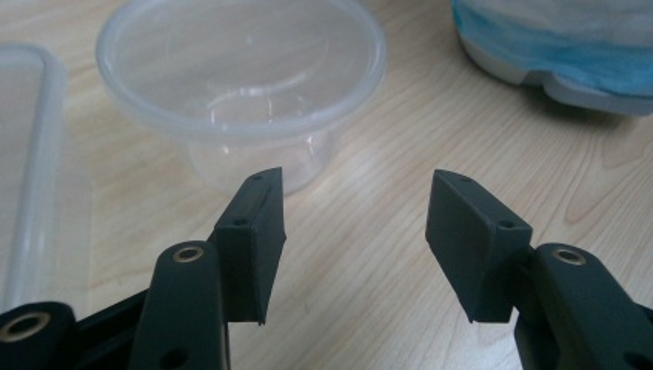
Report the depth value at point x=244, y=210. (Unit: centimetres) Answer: 8.0 centimetres.
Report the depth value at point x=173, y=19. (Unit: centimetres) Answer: 15.6 centimetres.
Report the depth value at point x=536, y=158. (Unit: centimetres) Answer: 20.6 centimetres.
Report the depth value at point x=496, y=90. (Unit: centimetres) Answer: 24.1 centimetres.
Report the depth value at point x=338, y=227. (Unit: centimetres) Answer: 16.9 centimetres.
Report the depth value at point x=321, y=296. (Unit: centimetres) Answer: 14.9 centimetres.
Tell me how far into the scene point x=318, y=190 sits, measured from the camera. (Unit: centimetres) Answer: 18.1 centimetres.
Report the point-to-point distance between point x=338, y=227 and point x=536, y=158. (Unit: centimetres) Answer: 13.5 centimetres.
